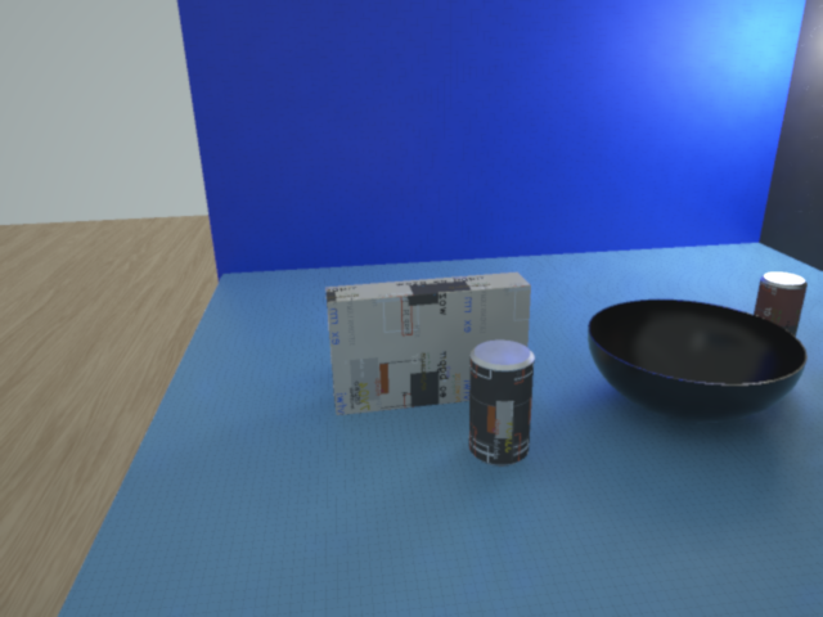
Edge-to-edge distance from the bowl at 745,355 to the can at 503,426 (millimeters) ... 104
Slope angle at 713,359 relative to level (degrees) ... 41
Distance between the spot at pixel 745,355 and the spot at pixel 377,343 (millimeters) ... 471
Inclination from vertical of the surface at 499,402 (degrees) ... 0
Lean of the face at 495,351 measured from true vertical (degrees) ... 90
